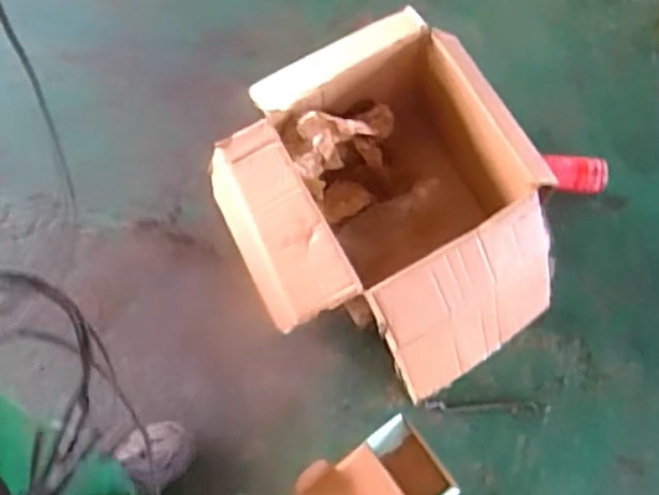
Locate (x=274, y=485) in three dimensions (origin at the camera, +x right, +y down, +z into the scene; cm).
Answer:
(-9.2, 39.9, 125.5)

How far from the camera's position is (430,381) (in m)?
1.318

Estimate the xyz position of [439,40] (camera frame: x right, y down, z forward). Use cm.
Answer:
(18.2, -34.3, 124.1)

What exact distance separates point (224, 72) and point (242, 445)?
0.732 metres

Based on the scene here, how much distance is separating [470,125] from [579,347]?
1.482 ft

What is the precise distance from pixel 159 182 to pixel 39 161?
24.9 centimetres

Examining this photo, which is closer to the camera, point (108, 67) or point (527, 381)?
point (527, 381)

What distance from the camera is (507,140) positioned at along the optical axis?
1.216m

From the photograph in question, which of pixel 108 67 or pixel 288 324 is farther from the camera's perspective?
pixel 108 67

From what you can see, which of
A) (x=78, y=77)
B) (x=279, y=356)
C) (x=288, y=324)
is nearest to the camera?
(x=288, y=324)

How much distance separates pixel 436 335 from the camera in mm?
1311

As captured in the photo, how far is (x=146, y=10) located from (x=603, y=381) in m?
1.169

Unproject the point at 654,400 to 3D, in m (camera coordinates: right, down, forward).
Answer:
(0.577, 0.270, 1.312)

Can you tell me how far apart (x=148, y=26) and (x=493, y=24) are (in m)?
0.728

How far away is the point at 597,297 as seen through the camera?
54.74 inches

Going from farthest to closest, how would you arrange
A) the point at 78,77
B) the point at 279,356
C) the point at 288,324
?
1. the point at 78,77
2. the point at 279,356
3. the point at 288,324

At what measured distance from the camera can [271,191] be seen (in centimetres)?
120.7

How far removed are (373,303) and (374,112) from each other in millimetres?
372

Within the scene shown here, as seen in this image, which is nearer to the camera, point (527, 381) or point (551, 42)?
point (527, 381)

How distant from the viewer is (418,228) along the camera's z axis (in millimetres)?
1337

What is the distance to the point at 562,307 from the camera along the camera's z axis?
138.8 cm

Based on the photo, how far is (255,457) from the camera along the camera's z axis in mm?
1290

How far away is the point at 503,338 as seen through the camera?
1336 millimetres
